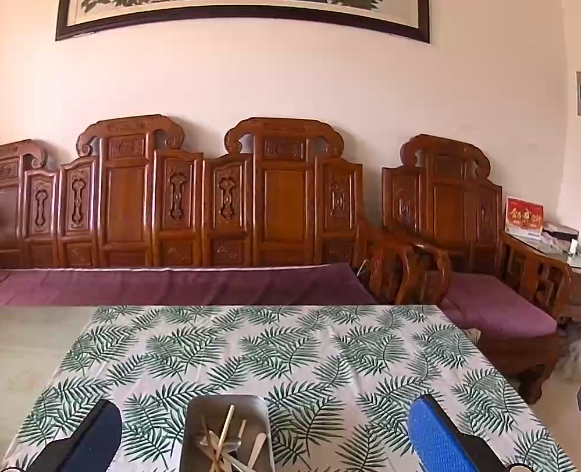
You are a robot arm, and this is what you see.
Tell me how far it is between pixel (364, 40) and the leaf-print cloth at (325, 370). Use a full sentence. -> The distance of pixel (364, 40) from the leaf-print cloth at (325, 370) is about 4.9 ft.
Checking: how far is the leaf-print cloth at (325, 370) from my camera right now? Use a full sentence. -> Relative to the camera, the leaf-print cloth at (325, 370) sits at a depth of 2.2 ft.
How far apart are pixel (141, 318) and the metal tin at (227, 460) in real space, point to point? Use a full sentence. -> Pixel (141, 318) and the metal tin at (227, 460) sit about 1.7 ft from each other.
Say how far pixel (348, 169) is from pixel (142, 79). Use a full sentence. -> In the real scene, pixel (348, 169) and pixel (142, 79) are separated by 3.4 ft, point to point.
What's the depth of the metal tin at (227, 460) in this frame? Use a full sentence. -> From the look of it, the metal tin at (227, 460) is 1.3 ft from the camera.
Distance of pixel (348, 169) from camera < 10 ft? -> Yes.
Need depth of pixel (141, 318) from the camera. Tell me briefly. -> Pixel (141, 318) appears at a camera distance of 2.7 ft.
